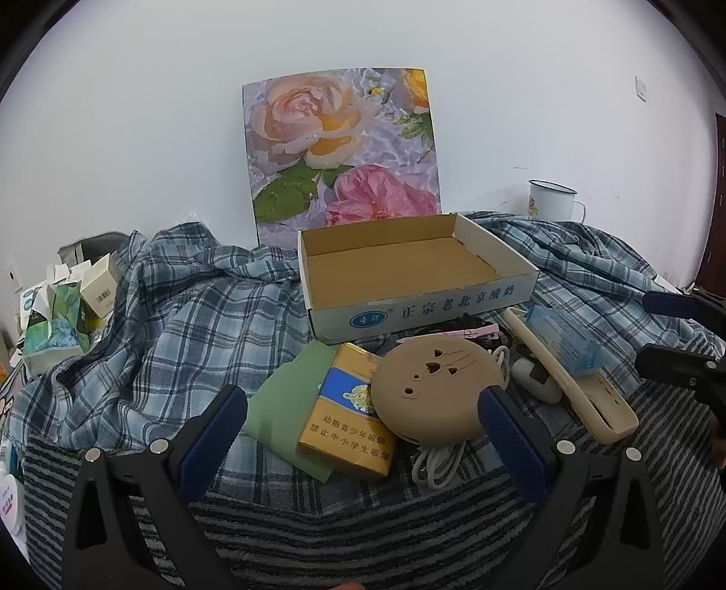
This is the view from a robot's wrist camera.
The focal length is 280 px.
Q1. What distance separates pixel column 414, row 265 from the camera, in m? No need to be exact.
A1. About 0.34 m from the camera.

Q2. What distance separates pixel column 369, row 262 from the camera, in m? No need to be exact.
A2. About 0.35 m from the camera.

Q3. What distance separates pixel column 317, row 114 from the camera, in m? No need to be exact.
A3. About 0.34 m from the camera.

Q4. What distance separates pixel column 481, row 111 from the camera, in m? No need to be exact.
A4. About 0.41 m from the camera.

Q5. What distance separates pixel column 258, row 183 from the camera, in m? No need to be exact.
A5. About 0.37 m from the camera.

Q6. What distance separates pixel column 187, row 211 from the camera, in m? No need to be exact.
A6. About 0.40 m from the camera.

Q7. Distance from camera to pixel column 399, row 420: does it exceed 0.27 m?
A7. No

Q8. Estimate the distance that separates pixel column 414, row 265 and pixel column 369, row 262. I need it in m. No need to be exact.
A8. Around 0.06 m.

